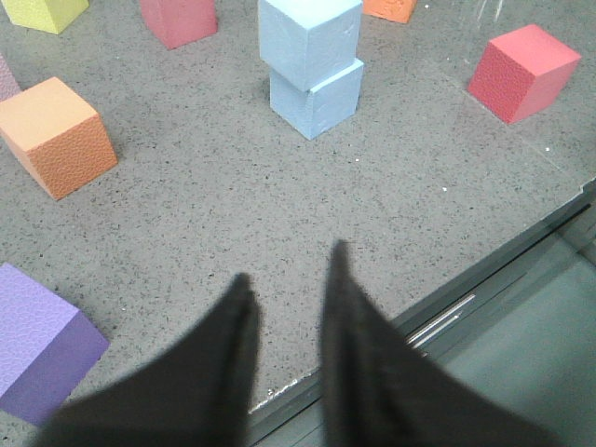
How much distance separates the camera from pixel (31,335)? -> roughly 9.9 in
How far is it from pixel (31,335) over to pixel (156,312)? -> roughly 3.4 in
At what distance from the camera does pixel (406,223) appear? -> roughly 14.9 in
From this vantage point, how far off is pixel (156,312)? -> roughly 12.7 in
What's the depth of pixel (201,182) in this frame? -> roughly 15.5 in
